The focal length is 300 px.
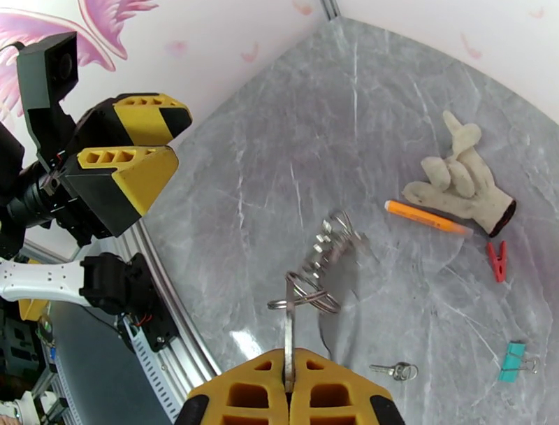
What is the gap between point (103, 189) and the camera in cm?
14.0

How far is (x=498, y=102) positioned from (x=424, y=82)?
0.153 metres

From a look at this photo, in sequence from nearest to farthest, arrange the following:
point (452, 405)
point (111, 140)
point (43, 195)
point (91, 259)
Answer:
point (43, 195) → point (111, 140) → point (452, 405) → point (91, 259)

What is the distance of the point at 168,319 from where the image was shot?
1.455 feet

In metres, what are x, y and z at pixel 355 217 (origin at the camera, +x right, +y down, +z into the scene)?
(0.097, 0.004, 0.414)

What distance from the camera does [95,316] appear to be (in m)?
0.518

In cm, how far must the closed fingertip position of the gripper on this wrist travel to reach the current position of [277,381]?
2.1

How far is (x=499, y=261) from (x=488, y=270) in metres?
0.020

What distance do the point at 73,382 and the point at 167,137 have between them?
69.6 centimetres

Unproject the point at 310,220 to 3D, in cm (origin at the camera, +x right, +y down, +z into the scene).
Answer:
(3.5, 0.9, 43.8)

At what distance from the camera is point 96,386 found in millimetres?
442

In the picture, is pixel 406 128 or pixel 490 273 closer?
pixel 490 273

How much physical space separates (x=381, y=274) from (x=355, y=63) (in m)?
0.432

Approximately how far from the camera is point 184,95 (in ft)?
2.018

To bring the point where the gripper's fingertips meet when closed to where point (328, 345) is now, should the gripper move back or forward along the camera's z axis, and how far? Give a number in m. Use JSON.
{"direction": "forward", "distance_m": 0.263}

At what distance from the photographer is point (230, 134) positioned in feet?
1.907

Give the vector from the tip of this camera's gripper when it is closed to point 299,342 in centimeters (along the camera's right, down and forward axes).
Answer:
(1.4, 12.3, 27.9)

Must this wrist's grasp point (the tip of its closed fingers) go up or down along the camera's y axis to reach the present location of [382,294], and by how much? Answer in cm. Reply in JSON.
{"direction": "down", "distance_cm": 5.4}

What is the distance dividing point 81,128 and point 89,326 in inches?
22.14

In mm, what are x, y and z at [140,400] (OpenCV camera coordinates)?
(-267, 340, 399)

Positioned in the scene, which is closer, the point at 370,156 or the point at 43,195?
the point at 43,195

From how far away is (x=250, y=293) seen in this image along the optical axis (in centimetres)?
42.3

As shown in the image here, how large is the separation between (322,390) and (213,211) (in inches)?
18.38

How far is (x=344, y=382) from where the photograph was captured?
69mm

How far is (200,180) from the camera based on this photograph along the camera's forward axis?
55.7 cm

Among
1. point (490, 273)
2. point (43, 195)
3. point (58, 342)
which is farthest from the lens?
point (58, 342)
